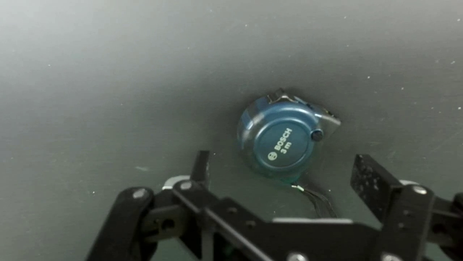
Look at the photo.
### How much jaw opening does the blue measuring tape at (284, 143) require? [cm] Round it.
roughly 6 cm

